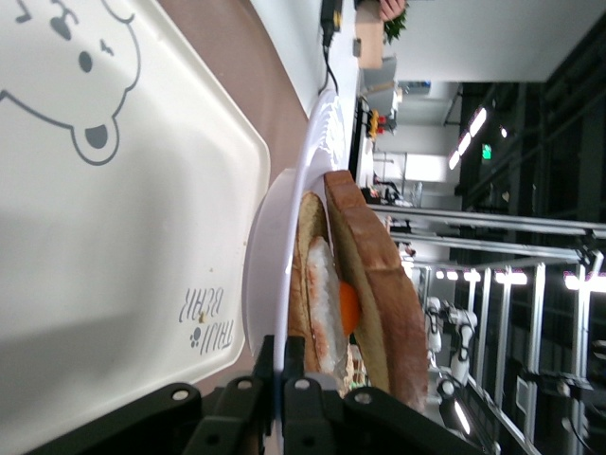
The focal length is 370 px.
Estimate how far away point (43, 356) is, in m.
0.187
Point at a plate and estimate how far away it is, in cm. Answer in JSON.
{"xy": [268, 263], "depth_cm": 16.5}
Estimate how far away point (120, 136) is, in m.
0.227
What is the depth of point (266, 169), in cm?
48.3
